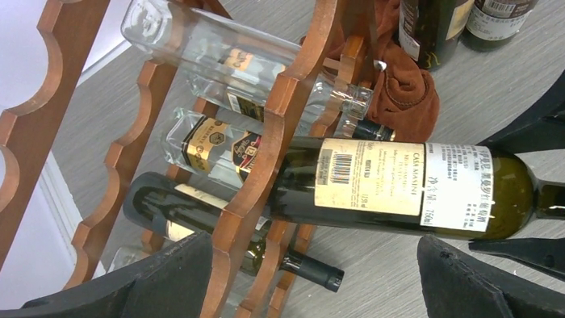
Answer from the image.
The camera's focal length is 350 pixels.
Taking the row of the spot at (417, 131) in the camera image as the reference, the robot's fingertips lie below it.
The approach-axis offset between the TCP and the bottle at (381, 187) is 8.4 centimeters.
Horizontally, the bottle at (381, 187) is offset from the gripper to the right.
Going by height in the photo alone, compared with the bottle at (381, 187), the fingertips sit lower.
